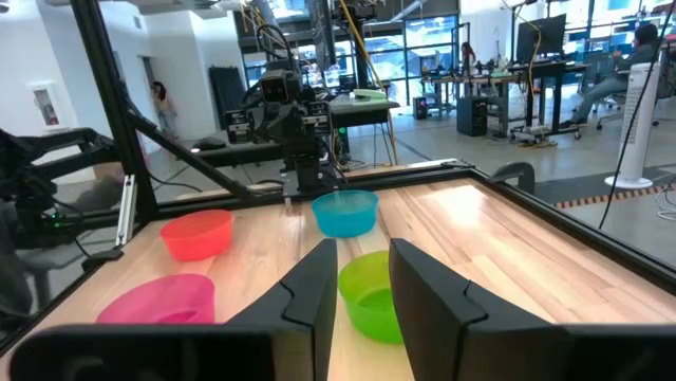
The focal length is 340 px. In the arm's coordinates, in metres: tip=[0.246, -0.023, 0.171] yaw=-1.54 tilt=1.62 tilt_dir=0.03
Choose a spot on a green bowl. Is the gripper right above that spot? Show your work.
Green bowl: pixel (364, 287)
Spot straight below the gripper: below the image
Gap right in the image ≈ 0.006 m
Gap up in the image ≈ 0.266 m
Image right, in the arm's axes = (cos(yaw), sin(yaw)) = (cos(-1.54), sin(-1.54)) = (0.031, -1.000)
Image up, in the arm's axes = (-sin(yaw), cos(yaw)) = (1.000, 0.031)
Move = gap right · image right + gap up · image up = 0.006 · (0.031, -1.000) + 0.266 · (1.000, 0.031) = (0.266, 0.002) m
Target = tip + move = (0.246, -0.023) + (0.266, 0.002) = (0.512, -0.021) m
Length of the move = √(0.266² + 0.002²) = 0.266 m
Lined up (within 0.02 m)? 0.266 ≥ 0.02, so no
